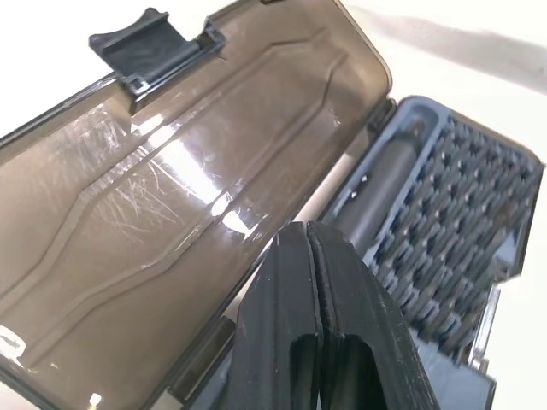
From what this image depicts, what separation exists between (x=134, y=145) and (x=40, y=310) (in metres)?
0.08

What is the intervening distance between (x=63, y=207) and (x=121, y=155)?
0.03 metres

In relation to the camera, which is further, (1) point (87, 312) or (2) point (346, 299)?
(1) point (87, 312)

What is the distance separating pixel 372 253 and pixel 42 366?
0.411 ft

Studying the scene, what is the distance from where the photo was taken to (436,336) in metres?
0.13

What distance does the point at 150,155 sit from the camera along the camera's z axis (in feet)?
0.50

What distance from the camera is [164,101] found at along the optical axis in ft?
0.54

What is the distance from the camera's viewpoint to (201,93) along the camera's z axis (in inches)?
6.74

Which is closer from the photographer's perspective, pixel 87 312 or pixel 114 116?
pixel 87 312

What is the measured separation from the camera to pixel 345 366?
0.06 m

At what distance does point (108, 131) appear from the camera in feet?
0.50

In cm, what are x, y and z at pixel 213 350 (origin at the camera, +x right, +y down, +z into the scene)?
(-2.3, 5.4, 12.5)

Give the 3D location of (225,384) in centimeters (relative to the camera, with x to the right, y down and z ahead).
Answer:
(-1.7, 6.3, 11.8)

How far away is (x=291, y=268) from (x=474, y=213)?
12.4 centimetres

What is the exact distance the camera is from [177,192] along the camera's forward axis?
14.8 cm

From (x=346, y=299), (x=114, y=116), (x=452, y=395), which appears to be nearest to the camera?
(x=346, y=299)

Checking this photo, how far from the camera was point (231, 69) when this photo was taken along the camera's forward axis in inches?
7.14

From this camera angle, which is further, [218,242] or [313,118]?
[313,118]

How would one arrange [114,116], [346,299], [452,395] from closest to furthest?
[346,299]
[452,395]
[114,116]

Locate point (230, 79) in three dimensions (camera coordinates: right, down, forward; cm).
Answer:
(-2.4, -6.7, 17.9)

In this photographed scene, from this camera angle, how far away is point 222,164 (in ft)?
0.52

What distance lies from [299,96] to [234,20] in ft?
0.19

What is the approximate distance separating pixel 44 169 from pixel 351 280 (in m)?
0.14
